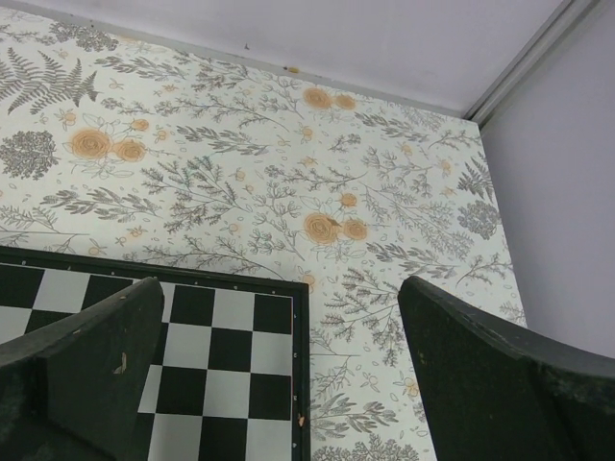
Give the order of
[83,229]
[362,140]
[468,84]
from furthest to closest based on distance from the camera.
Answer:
[468,84] > [362,140] > [83,229]

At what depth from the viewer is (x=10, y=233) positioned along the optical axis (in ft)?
1.165

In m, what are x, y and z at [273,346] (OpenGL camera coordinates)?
(-0.030, -0.100, -0.358)

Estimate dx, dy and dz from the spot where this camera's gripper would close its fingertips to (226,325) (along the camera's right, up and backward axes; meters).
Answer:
(-0.060, -0.062, -0.205)

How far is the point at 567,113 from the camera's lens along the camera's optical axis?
505 mm

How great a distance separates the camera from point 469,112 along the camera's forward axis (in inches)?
25.84

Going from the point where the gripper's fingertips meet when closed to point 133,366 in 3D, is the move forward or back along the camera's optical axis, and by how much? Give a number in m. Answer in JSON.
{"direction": "back", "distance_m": 0.032}

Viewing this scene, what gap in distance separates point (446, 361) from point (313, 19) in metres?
0.522

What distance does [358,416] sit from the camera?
1.215 feet

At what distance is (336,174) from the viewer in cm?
50.5

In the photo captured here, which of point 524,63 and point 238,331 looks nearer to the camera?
point 238,331

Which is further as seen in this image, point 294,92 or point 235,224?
point 294,92

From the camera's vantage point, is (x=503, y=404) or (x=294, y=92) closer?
(x=503, y=404)

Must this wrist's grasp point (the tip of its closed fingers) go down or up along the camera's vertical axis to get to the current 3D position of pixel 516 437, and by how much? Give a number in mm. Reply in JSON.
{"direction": "down", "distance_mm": 18}

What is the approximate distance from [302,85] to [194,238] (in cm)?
27.9

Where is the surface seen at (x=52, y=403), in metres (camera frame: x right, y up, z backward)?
(-0.049, -0.033, -0.076)

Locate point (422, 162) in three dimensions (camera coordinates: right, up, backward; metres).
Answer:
(0.150, 0.089, -0.558)

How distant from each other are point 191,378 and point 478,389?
10.94 inches

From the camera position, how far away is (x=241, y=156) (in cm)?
47.6

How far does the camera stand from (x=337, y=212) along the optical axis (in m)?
0.477

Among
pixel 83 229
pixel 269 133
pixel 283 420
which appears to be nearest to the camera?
pixel 283 420

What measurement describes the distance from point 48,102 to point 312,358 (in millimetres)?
390

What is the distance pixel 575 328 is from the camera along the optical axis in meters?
0.452

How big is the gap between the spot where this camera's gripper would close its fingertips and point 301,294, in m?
0.244

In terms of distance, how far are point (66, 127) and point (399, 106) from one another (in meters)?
0.431

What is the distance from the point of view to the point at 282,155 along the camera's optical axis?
49.4 cm

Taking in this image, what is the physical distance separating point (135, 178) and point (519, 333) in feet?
1.327
